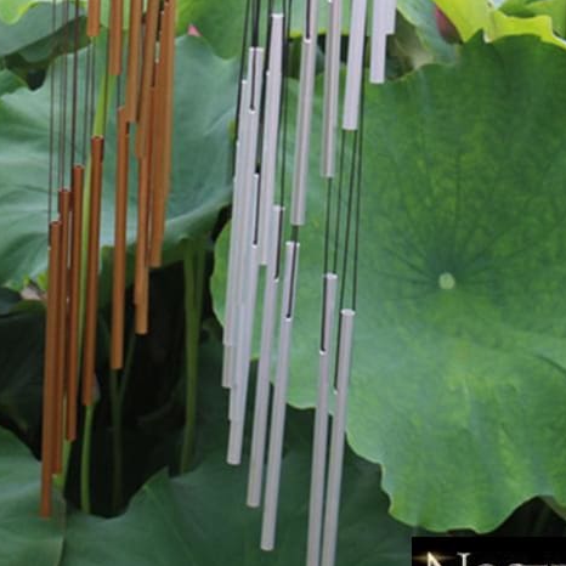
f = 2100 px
Give the 3D distance separating the green lotus leaf at (530, 288) and the silver metal tube at (321, 436). Roughly is fine. Answer: 0.3 meters
